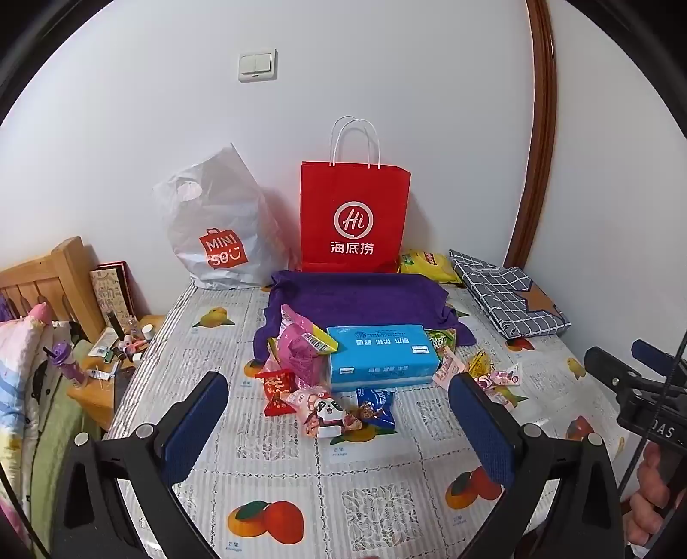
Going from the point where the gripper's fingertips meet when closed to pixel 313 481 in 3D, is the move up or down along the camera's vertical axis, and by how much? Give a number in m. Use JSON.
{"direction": "down", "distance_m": 0.169}

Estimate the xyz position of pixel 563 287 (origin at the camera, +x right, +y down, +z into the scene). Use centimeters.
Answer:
(63.6, -3.2, 54.4)

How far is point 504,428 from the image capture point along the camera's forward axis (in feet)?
0.21

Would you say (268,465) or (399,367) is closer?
(268,465)

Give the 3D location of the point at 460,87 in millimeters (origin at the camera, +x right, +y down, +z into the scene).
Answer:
(317, -546, 463)

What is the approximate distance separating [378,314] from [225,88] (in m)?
0.63

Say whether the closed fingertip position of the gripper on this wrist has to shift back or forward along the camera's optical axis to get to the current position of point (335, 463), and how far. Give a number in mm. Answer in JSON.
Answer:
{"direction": "forward", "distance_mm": 134}

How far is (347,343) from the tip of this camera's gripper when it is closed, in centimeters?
23.6

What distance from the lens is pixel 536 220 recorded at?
63.1 cm

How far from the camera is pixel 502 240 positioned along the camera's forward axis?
735mm

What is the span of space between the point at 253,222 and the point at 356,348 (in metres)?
0.32

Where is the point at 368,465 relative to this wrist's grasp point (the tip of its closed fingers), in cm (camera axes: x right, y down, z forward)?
(3.6, 15.9, 13.4)

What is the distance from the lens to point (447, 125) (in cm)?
52.9

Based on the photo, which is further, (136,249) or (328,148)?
(136,249)

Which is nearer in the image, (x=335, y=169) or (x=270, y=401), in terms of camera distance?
(x=270, y=401)

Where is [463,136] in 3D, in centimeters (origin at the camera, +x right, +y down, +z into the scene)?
(33.3, -43.0, 54.6)

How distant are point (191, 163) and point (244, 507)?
2.276ft

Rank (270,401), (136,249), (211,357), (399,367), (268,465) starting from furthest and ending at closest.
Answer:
(136,249) → (211,357) → (399,367) → (270,401) → (268,465)

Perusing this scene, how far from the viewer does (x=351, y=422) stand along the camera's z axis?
0.951 feet

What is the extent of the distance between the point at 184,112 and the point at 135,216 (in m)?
0.33

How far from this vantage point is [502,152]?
568 mm

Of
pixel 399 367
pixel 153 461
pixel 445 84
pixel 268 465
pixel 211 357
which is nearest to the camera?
pixel 153 461

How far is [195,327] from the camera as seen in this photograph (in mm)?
455

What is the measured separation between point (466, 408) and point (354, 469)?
235mm

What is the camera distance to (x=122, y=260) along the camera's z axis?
0.63m

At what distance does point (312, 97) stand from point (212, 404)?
0.63 m

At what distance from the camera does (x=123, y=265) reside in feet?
2.06
